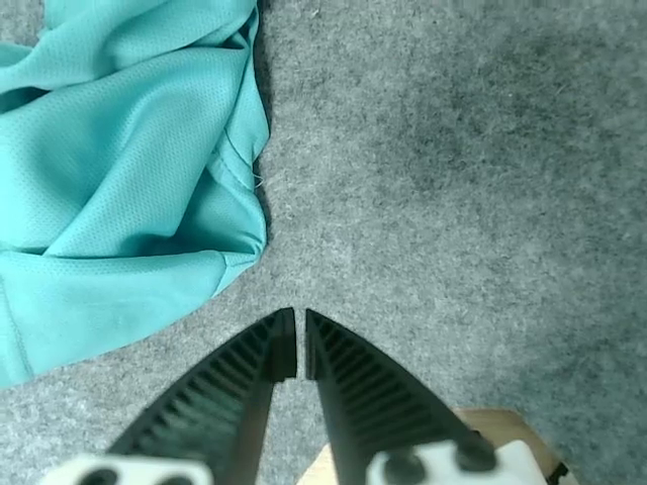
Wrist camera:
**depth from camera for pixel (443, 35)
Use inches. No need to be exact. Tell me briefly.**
The distance from the camera to pixel (443, 35) is 7 inches.

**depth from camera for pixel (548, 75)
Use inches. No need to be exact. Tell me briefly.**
The distance from the camera to pixel (548, 75) is 8 inches.

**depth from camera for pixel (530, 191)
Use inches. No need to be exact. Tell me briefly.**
The distance from the camera to pixel (530, 191) is 8 inches.

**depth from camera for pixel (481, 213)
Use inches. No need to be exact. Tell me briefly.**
The distance from the camera to pixel (481, 213) is 8 inches.

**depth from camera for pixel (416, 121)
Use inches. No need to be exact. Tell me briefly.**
The distance from the camera to pixel (416, 121) is 8 inches.

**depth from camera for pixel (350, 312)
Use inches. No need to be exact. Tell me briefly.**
The distance from the camera to pixel (350, 312) is 9 inches.

